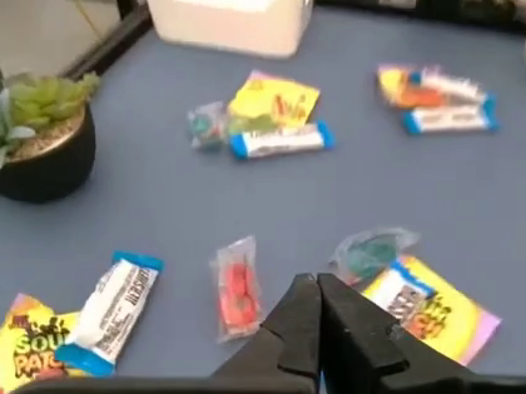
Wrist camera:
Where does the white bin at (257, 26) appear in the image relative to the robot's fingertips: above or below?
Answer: Above
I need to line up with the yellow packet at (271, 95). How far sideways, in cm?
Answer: Left by 1.9 cm
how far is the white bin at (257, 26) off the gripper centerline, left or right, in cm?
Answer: Left by 3.5 cm
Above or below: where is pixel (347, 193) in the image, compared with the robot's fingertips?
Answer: Above
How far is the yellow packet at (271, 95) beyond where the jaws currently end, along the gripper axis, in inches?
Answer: 13.4 in
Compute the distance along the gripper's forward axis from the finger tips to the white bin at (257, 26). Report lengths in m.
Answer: 0.398 m
